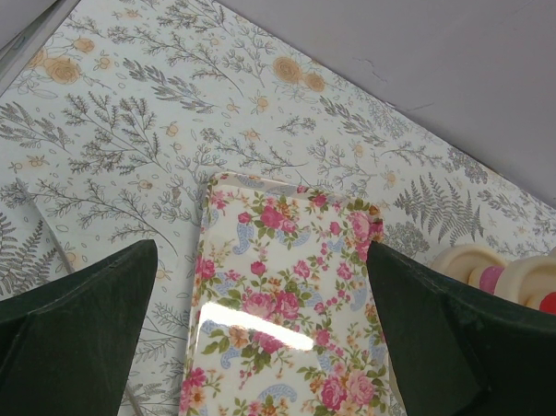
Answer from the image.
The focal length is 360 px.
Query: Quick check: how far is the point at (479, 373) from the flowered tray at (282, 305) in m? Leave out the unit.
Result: 0.304
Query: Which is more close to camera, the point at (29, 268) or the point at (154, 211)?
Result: point at (29, 268)
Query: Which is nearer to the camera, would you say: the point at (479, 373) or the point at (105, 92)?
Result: point at (479, 373)
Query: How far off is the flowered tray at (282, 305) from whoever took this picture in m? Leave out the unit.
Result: 0.369
